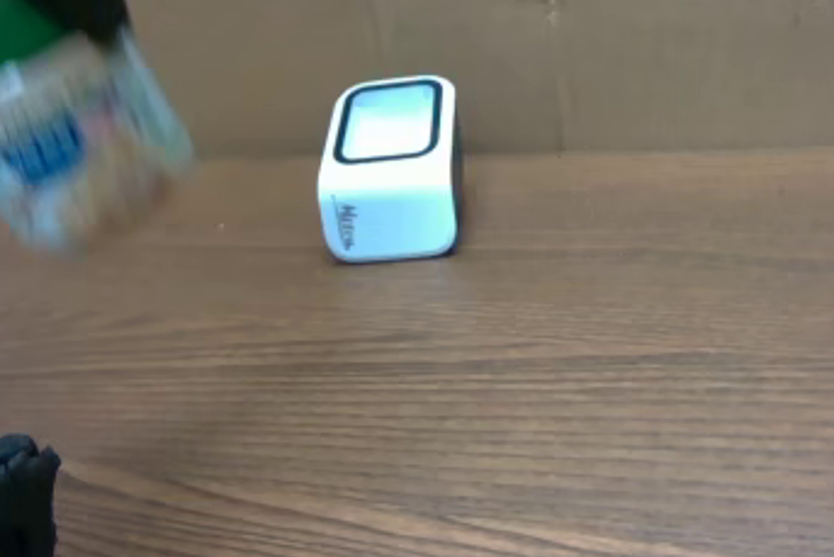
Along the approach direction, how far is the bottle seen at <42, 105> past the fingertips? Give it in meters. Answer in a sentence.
Looking down the gripper's axis, the fingertips are behind the bottle seen at <42, 105> by 0.147m.

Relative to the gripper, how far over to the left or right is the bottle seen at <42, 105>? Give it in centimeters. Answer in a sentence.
Centering the tool tip on the bottle seen at <42, 105> calls for a sideways translation of 12.6cm to the left.

